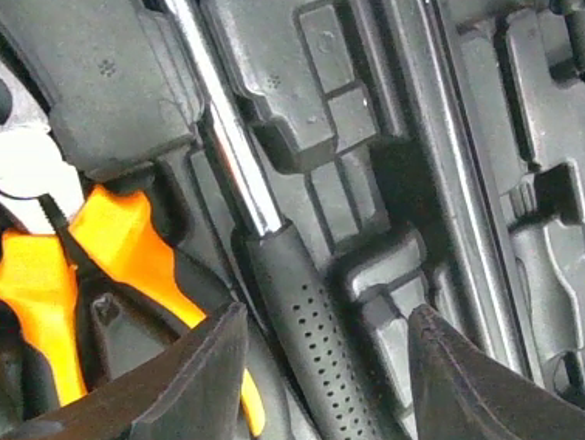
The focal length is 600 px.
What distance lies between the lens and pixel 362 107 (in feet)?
0.546

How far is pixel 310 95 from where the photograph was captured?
0.154 metres

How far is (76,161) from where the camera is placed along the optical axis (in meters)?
0.136

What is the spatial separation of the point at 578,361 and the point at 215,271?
6.37 inches

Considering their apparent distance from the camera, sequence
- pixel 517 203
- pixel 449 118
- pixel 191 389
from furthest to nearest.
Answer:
1. pixel 517 203
2. pixel 449 118
3. pixel 191 389

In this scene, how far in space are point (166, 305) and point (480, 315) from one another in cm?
9.5

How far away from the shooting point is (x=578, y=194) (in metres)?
0.202

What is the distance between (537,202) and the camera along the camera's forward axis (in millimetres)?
216

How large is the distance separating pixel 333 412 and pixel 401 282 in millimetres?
44

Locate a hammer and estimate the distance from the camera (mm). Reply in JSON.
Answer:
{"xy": [228, 157], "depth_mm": 156}

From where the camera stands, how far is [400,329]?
179 millimetres

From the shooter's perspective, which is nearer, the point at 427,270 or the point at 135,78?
the point at 135,78

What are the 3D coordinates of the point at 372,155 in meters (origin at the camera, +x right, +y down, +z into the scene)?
(0.025, -0.020, 0.185)

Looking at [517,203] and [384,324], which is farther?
[517,203]

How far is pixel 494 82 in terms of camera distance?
0.588ft

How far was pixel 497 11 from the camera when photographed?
0.604 feet

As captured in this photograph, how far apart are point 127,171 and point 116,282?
28 millimetres

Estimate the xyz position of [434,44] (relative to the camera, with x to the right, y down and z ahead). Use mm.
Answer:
(39, -48, 163)
